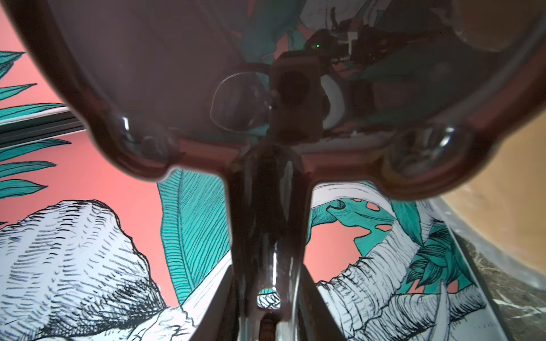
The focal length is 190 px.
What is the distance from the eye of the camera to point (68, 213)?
36.8 centimetres

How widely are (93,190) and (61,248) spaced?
0.105 m

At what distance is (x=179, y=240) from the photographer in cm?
36.8

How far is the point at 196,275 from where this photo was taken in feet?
1.153

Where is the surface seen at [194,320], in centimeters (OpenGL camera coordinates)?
(-12.6, -25.2, -33.0)

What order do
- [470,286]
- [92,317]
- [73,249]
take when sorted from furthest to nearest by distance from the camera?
1. [470,286]
2. [73,249]
3. [92,317]

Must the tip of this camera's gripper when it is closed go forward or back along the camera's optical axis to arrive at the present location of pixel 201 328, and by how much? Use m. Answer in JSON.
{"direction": "back", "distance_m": 0.042}

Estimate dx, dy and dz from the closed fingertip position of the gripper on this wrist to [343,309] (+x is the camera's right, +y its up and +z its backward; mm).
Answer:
(141, -200, -261)

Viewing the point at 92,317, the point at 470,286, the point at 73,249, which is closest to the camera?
the point at 92,317

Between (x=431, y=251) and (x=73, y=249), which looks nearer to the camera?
(x=73, y=249)

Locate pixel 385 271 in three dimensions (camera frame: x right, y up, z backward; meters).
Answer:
(0.234, -0.198, -0.380)

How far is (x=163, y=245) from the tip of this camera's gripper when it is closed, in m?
0.345

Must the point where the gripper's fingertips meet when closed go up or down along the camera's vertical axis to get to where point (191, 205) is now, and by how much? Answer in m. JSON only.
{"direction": "down", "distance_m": 0.025}

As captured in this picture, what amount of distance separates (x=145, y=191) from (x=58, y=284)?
0.190 m

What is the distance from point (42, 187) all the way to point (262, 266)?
0.539 m

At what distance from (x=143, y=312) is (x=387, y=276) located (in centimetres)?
45.4

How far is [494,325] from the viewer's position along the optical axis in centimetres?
37.0

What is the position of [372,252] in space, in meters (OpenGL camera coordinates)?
(0.212, -0.166, -0.388)

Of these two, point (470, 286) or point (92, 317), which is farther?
point (470, 286)

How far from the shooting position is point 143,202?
1.264ft

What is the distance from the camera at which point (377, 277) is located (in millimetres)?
375

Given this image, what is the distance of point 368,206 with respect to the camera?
0.416 metres

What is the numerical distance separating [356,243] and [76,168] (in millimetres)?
597

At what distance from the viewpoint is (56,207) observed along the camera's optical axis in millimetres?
370

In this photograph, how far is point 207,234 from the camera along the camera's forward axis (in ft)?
1.229
